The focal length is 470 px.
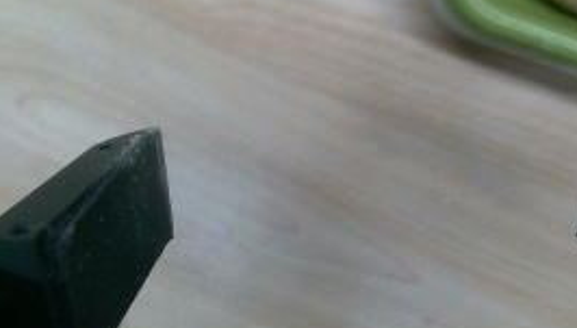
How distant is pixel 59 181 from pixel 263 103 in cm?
9.2

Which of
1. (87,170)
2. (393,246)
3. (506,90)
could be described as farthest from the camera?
(393,246)

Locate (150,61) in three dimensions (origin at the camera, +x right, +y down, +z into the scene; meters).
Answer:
(-0.045, -0.034, 0.163)

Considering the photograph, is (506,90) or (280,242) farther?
(280,242)

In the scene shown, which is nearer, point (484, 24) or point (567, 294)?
point (484, 24)

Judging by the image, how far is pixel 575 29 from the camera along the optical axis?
0.111 meters

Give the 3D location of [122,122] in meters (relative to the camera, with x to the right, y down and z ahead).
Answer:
(-0.056, -0.015, 0.171)

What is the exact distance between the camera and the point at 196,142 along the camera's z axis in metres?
0.169

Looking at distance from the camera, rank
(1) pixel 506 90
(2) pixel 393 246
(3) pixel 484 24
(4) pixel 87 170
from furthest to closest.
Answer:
(2) pixel 393 246 > (1) pixel 506 90 > (3) pixel 484 24 > (4) pixel 87 170

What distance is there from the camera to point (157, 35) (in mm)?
160

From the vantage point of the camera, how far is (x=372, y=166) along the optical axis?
162 mm

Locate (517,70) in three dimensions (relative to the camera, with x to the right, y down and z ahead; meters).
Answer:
(0.075, -0.031, 0.145)

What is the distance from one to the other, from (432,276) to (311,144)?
6.6cm

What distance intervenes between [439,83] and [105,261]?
0.115 metres

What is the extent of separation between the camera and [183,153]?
0.171m

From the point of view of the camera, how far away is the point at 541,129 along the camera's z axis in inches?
5.87

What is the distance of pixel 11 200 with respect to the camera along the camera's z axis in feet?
0.606

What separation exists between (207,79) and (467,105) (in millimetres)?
88

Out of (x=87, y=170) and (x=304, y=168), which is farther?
(x=304, y=168)

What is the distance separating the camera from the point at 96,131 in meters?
0.173

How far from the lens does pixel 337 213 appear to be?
0.169 meters

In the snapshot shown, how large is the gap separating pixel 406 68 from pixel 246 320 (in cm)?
11.2

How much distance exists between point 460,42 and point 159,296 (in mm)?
144
